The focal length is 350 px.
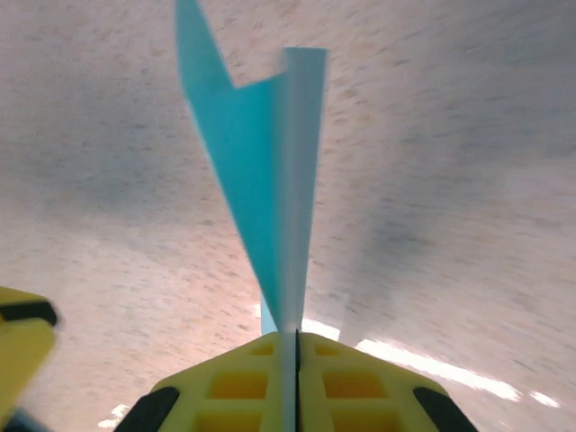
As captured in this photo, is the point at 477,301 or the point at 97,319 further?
the point at 97,319

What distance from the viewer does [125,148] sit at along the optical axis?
26.6 cm

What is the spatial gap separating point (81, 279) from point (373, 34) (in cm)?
30.2

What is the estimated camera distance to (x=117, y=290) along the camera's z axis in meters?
0.290

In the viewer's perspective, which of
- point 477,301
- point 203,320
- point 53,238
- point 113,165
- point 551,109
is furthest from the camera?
point 53,238

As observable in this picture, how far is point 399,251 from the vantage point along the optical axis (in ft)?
0.609

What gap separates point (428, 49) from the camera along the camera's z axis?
0.551 feet

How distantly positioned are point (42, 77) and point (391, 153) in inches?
11.99

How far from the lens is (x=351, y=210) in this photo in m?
0.194

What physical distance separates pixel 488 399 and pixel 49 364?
388 millimetres

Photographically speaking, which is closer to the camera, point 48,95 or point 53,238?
point 48,95

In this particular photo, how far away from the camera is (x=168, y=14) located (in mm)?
233

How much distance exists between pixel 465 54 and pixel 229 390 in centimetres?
17.1

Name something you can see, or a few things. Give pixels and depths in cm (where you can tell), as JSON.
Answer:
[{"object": "blurred table", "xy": [449, 179], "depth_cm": 17.1}, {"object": "paper plane", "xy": [270, 179]}]

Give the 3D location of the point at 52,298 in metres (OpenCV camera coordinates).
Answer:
(-0.227, 0.076, 0.335)

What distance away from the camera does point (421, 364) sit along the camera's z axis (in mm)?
187

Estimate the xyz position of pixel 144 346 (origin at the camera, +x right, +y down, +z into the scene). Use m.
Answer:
(-0.117, 0.103, 0.284)

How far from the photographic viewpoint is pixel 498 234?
0.539ft
